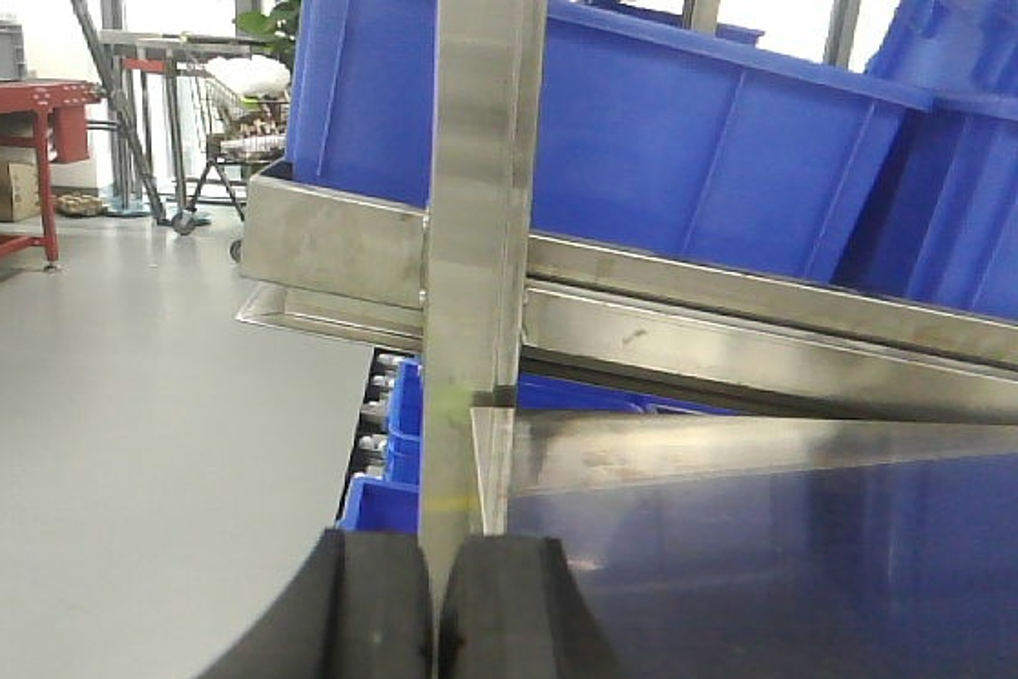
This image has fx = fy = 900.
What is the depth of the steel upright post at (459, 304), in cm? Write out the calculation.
Actual size: about 6.1 cm
Opposite edges: (423, 303), (520, 308)
Size in pixels = sqrt((520 - 423)^2 + (308 - 303)^2) = 97 px
Depth = focal length * actual size / size in pixels = 900 * 6.1 / 97 = 56.6 cm
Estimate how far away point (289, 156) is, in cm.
68.5
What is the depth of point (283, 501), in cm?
193.1
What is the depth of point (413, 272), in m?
0.598
